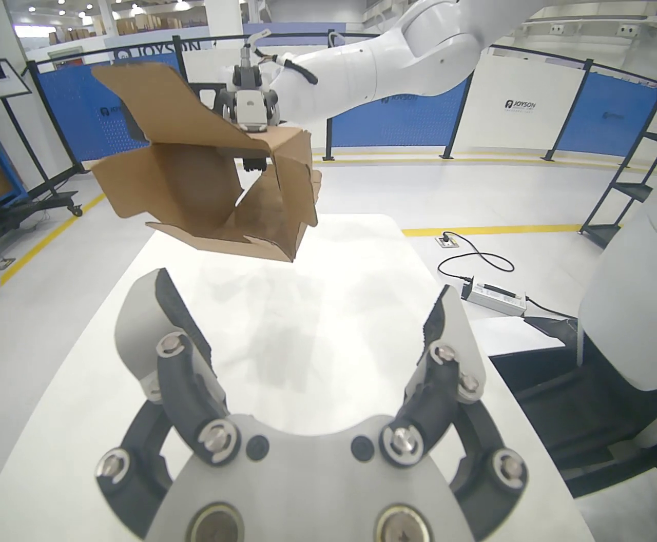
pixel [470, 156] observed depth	308.3 cm
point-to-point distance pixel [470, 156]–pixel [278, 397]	386.4 cm
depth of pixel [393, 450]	5.4 cm
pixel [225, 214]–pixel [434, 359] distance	21.9 cm
